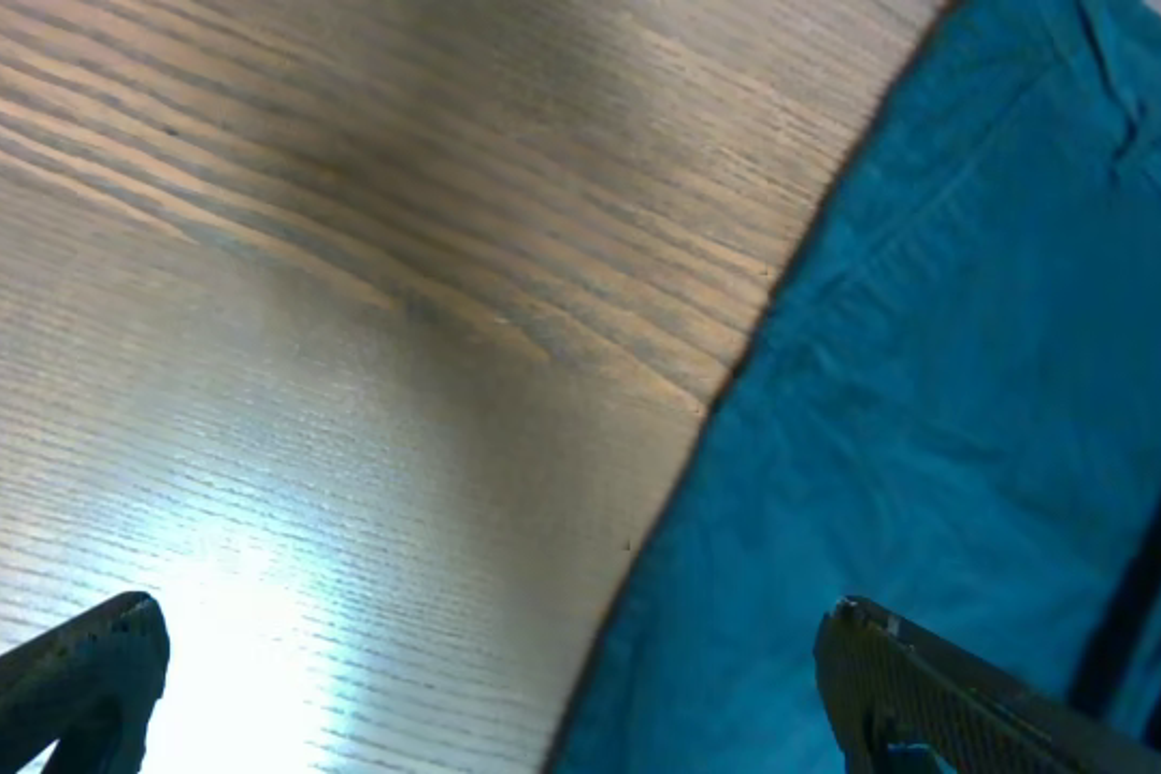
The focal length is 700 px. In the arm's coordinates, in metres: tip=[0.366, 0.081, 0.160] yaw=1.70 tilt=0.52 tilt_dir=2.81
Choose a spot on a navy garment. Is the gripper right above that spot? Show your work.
Navy garment: at (938, 443)
Going straight down, the gripper lands at: (383, 482)
Offset right in the image ≈ 0.252 m
Offset up in the image ≈ 0.012 m
Image right, in the arm's axes = (cos(yaw), sin(yaw)) = (cos(1.70), sin(1.70)) = (-0.129, 0.992)
Image up, in the arm's axes = (-sin(yaw), cos(yaw)) = (-0.992, -0.129)
Move = offset right × image right + offset up × image up = 0.252 × (-0.129, 0.992) + 0.012 × (-0.992, -0.129) = (-0.044, 0.248) m
Goal = tip + move = (0.366, 0.081) + (-0.044, 0.248) = (0.322, 0.329) m
Length of the move = √((-0.044)² + 0.248²) = 0.252 m
Lined up (within 0.02 m)? 0.252 ≥ 0.02, so no
